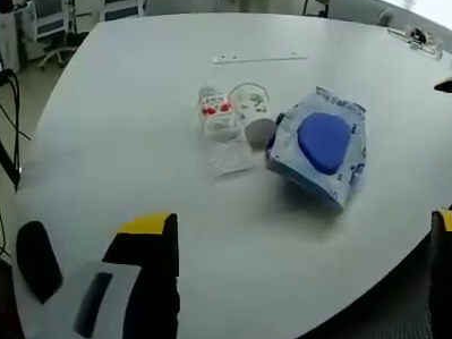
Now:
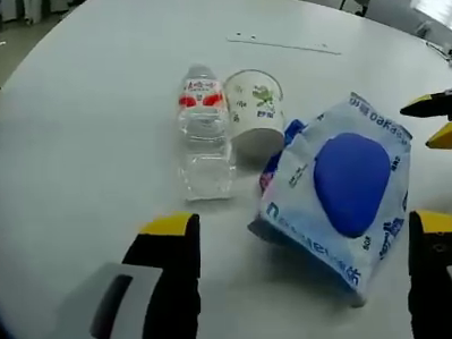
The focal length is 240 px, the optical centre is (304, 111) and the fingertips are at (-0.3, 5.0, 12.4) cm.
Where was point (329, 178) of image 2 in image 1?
[308, 142]
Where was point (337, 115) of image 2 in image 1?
[308, 102]
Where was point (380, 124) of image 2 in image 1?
[339, 104]
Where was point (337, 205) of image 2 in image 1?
[316, 157]
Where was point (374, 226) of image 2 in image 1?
[343, 167]
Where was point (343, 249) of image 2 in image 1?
[325, 182]
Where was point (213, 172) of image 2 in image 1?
[235, 153]
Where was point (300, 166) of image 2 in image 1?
[289, 135]
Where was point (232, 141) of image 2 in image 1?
[245, 130]
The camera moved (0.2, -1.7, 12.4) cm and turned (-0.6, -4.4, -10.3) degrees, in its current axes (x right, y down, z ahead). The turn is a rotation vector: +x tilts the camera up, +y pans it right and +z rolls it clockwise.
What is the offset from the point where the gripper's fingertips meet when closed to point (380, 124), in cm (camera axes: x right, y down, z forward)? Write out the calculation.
In image 1: (339, 104)
Lens distortion: too large to triangulate
Depth ≈ 27.8 cm
Right of the camera ≈ 9.1 cm
Down from the camera ≈ 1.6 cm
Offset = (right, down, depth) - fingertips = (9.1, 1.6, 27.8) - (-0.3, 5.0, 12.4) = (9.4, -3.4, 15.4) cm
If I closed now, would that point be between the fingertips? no
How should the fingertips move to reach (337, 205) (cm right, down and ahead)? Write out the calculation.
In image 1: (316, 157)
Lens distortion: too large to triangulate
Depth ≈ 17.7 cm
Right of the camera ≈ 2.6 cm
Down from the camera ≈ 7.4 cm
Offset = (right, down, depth) - fingertips = (2.6, 7.4, 17.7) - (-0.3, 5.0, 12.4) = (2.9, 2.4, 5.3) cm
If I closed now, would that point be between the fingertips? no
